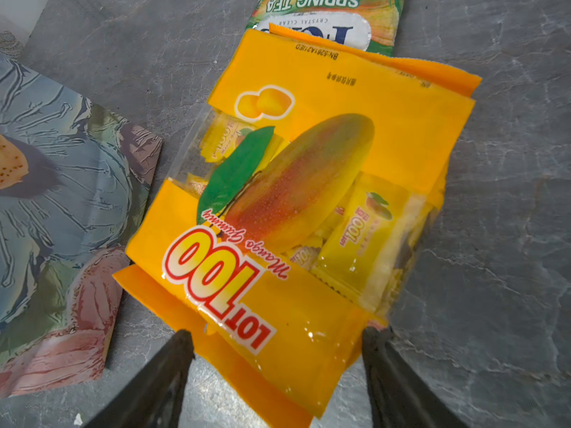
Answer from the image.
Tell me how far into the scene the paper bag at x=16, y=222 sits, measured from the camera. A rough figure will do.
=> 0.13 m.
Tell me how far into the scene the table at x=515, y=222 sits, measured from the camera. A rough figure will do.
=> 0.14 m.
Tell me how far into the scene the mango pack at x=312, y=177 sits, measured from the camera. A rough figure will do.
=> 0.12 m.
